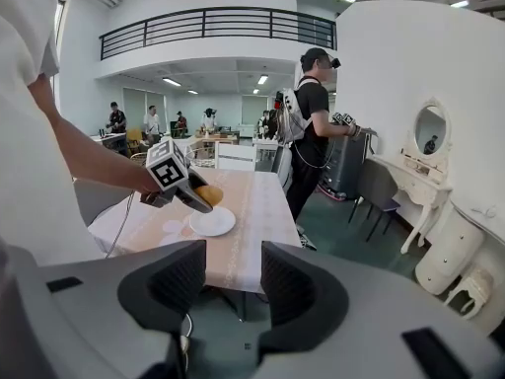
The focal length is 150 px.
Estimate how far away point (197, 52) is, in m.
2.80
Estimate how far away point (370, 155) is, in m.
1.74
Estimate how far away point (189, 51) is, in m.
2.79
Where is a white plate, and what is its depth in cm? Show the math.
Location: (216, 222)
Opposite edges: (192, 227), (234, 217)
Size in the image = √((234 − 192)² + (227 − 217)²) = 43 px
Physical size ≈ 14.2 cm
Depth = focal length × physical size / size in the image = 150 × 14.2 / 43 = 49.5 cm
